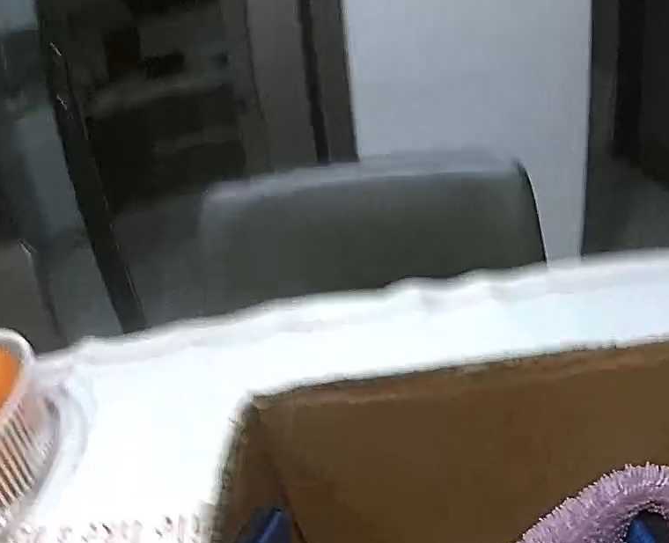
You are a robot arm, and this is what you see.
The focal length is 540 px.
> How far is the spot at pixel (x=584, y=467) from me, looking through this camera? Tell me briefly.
Looking through the camera, the spot at pixel (x=584, y=467) is about 0.203 meters away.
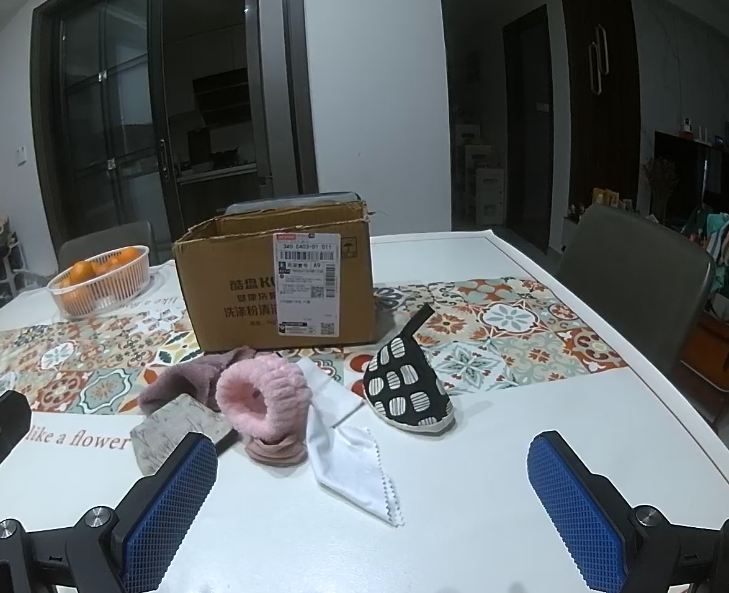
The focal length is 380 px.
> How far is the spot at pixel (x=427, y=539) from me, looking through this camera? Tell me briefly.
Looking through the camera, the spot at pixel (x=427, y=539) is about 0.229 meters away.
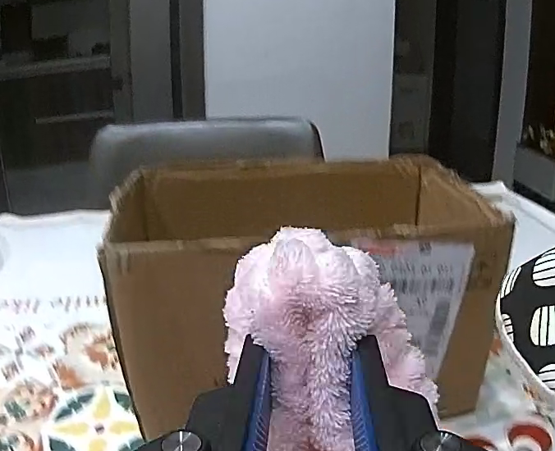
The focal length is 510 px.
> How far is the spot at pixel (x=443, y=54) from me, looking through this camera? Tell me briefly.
Looking through the camera, the spot at pixel (x=443, y=54) is about 3.449 meters away.
